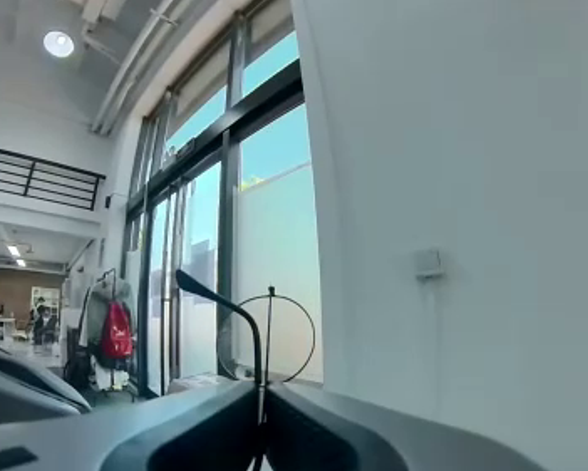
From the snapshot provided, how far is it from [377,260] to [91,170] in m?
4.640

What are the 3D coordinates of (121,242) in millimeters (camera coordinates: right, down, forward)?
(-2416, 58, 3076)

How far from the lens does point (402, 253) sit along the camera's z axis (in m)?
0.748

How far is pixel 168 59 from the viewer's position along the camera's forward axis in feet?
8.960

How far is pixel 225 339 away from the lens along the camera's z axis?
5.113ft

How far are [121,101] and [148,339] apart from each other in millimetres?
3621

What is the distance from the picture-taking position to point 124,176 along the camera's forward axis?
3.256 m

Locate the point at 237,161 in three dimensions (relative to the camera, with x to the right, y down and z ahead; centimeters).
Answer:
(-43.1, -57.4, 188.7)

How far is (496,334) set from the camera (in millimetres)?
543

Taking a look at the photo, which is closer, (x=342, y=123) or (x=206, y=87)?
(x=342, y=123)

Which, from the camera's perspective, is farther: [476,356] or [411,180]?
[411,180]

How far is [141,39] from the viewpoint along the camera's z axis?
2490 millimetres

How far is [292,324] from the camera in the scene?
1.334m

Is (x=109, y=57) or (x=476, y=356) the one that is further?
(x=109, y=57)

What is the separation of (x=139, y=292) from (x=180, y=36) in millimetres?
3183

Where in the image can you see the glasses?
(268,336)

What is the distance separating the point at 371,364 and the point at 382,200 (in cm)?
53.0

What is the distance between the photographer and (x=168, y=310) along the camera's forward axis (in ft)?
6.718
